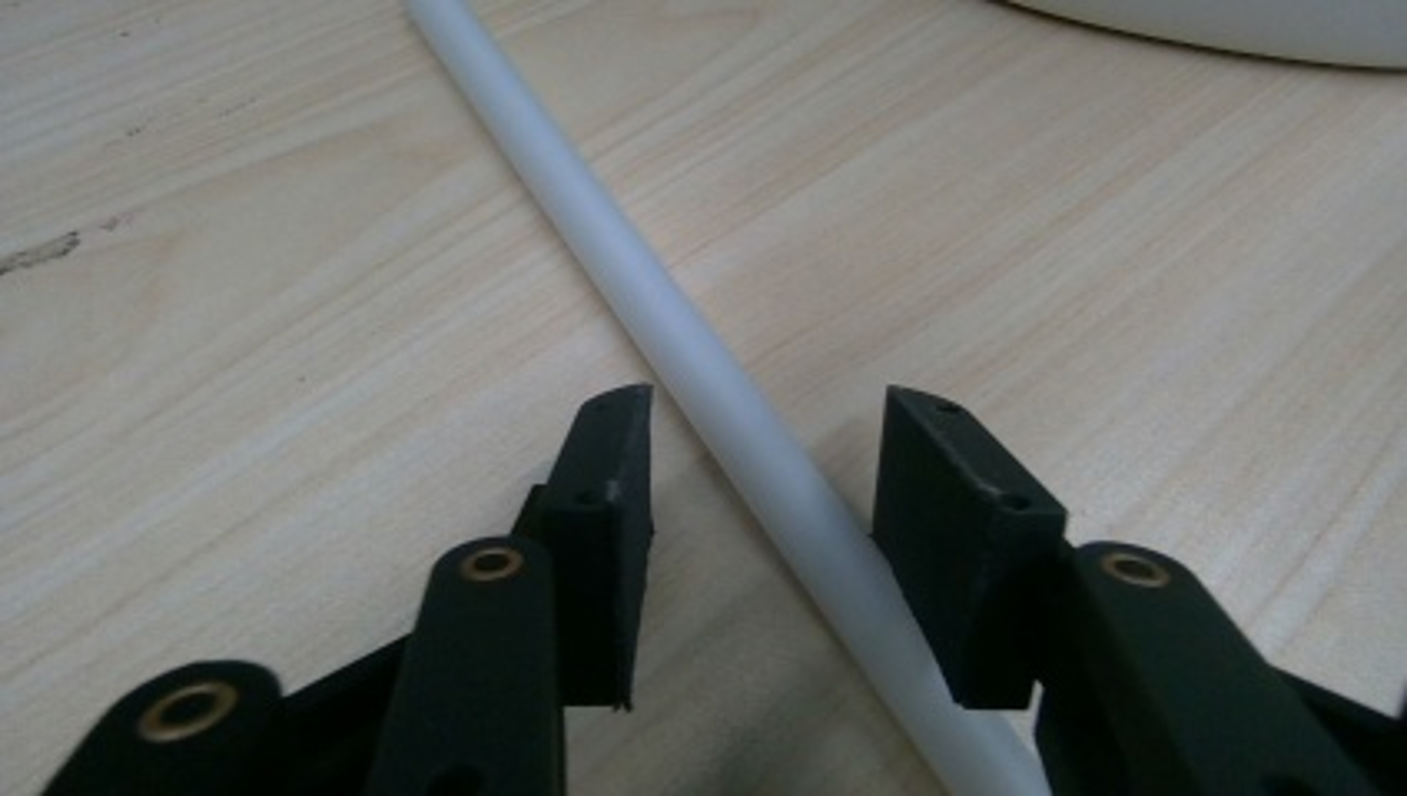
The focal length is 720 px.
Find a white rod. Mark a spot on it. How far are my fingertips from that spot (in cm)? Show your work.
Where the fingertips would meet: pixel (769, 439), depth ≈ 11.2 cm
White rod: pixel (980, 757), depth ≈ 8.0 cm
Forward = object depth − fingertip depth = 8.0 − 11.2 = -3.2 cm
Right of the fingertips ≈ 2.1 cm
Down from the fingertips ≈ 3.4 cm
Total distance = √(forward² + right² + down²) = √((-3.2)² + 2.1² + 3.4²) = 5.1 cm
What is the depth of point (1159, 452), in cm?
11.9
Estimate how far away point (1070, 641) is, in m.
0.065
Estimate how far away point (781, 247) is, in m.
0.137
